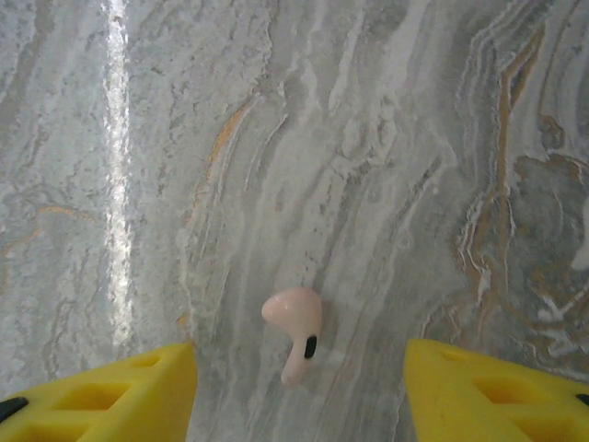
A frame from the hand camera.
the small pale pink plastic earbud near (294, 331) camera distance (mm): 97
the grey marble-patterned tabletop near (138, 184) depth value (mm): 102
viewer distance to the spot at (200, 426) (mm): 116
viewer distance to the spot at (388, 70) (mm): 97
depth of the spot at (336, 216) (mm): 104
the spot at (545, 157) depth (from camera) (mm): 100
